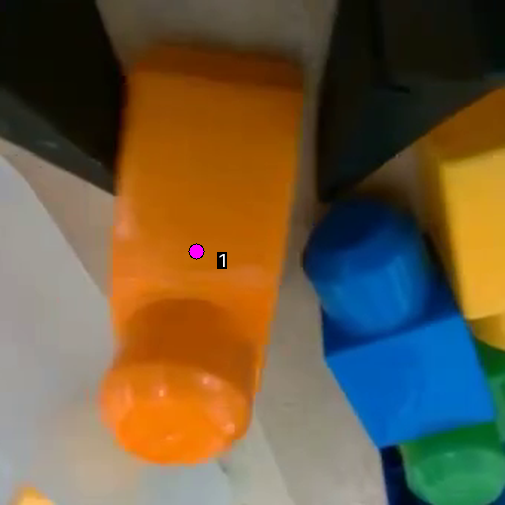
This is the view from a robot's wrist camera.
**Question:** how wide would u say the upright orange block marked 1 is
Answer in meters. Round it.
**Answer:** 0.03

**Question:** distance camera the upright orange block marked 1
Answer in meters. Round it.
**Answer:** 0.09

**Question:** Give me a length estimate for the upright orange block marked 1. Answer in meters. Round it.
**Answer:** 0.08

